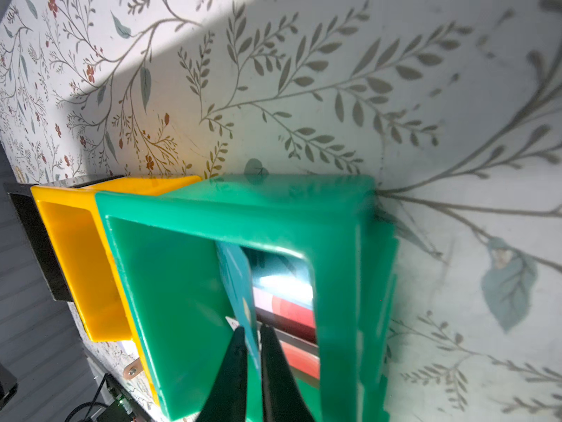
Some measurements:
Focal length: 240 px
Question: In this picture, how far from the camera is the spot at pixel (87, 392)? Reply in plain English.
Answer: About 75.0 centimeters from the camera.

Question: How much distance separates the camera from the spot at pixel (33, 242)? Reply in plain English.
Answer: 24.6 centimeters or so.

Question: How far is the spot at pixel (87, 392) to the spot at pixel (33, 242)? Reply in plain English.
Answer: About 83.3 centimeters, straight-line.

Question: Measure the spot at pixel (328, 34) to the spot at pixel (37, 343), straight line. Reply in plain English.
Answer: It's about 97.5 centimeters.

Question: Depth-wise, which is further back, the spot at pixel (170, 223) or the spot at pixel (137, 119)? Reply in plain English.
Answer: That's the spot at pixel (137, 119).

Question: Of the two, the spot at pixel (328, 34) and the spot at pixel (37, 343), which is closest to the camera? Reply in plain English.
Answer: It looks like the spot at pixel (328, 34) is nearer.

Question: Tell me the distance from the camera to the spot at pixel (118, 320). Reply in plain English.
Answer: About 22.5 centimeters from the camera.

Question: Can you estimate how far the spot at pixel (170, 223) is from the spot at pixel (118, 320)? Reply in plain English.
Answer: Best guess: 21.9 centimeters.

